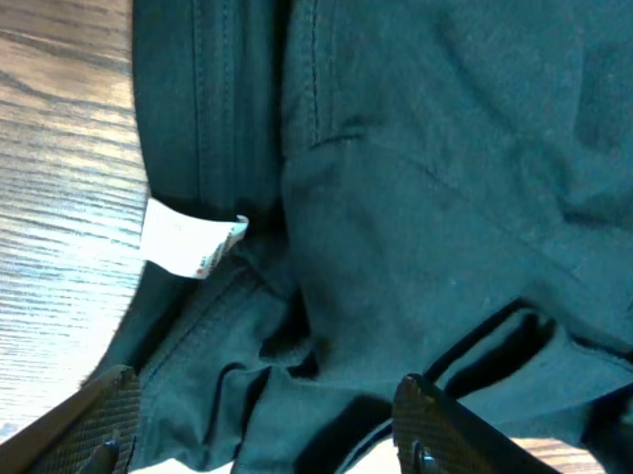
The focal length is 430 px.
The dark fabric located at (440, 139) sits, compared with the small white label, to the right in the photo.
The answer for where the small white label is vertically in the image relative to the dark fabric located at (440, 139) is down.
